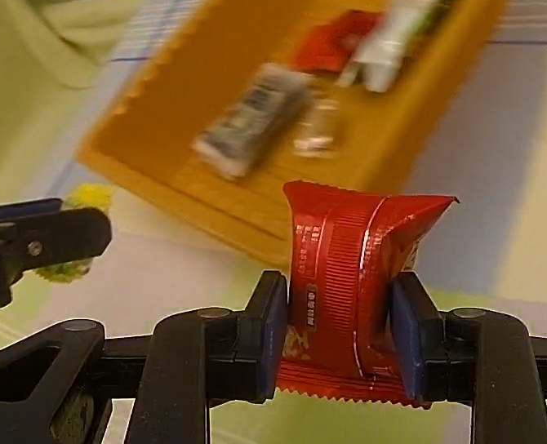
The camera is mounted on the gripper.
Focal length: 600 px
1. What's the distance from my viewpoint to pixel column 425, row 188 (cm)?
32.8 centimetres
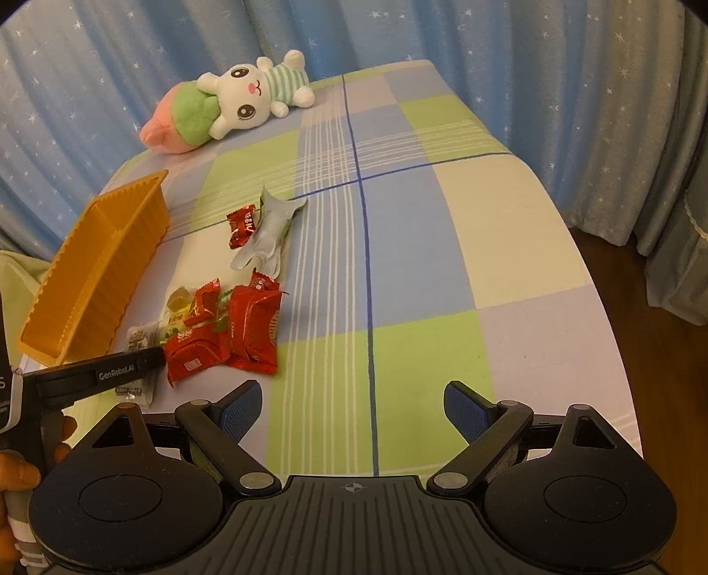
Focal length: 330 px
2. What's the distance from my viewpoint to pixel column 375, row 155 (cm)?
34.5 centimetres
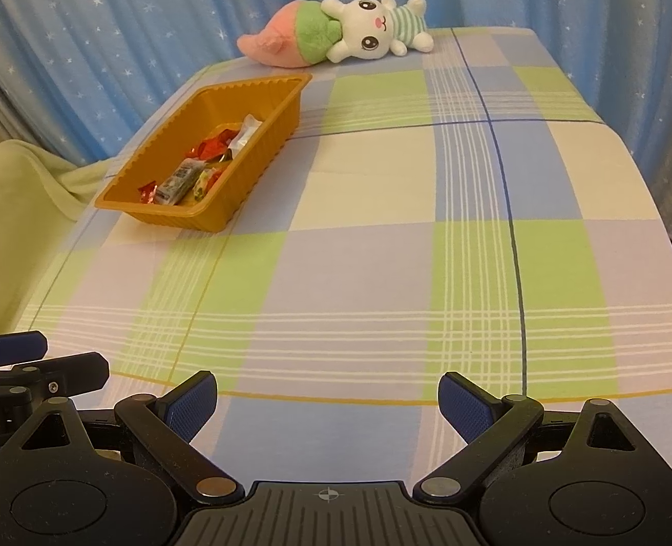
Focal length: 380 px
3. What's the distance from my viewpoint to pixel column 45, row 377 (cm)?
13.0 centimetres
